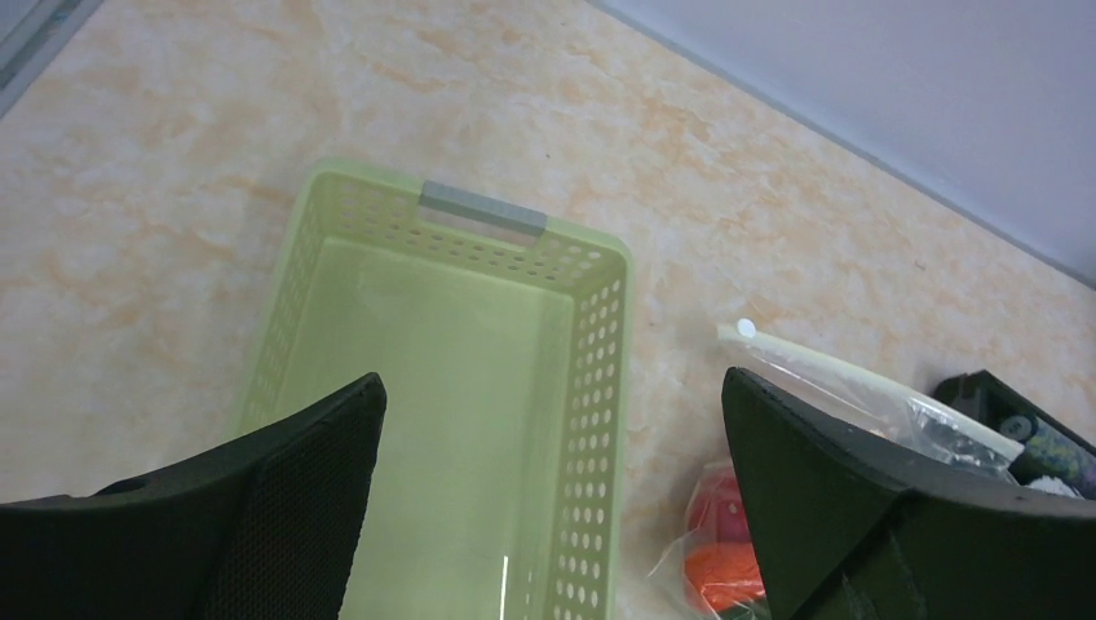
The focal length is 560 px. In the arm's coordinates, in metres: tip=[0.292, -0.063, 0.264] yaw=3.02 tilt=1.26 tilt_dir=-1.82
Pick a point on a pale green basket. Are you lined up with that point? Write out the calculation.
Pale green basket: at (450, 291)
Spot straight below the gripper: (413, 466)
Error right in the picture ≈ 0.015 m
Error up in the picture ≈ 0.124 m
Picture right, in the arm's axes = (cos(yaw), sin(yaw)) = (cos(3.02), sin(3.02)) = (-0.993, 0.121)
Picture up, in the arm's axes = (-sin(yaw), cos(yaw)) = (-0.121, -0.993)
Move = error right × picture right + error up × picture up = 0.015 × (-0.993, 0.121) + 0.124 × (-0.121, -0.993) = (-0.030, -0.121) m
New position = tip + move = (0.292, -0.063) + (-0.030, -0.121) = (0.262, -0.184) m
Length of the move = √((-0.030)² + (-0.121)²) = 0.125 m
Lined up (within 0.02 m)? 0.125 ≥ 0.02, so no
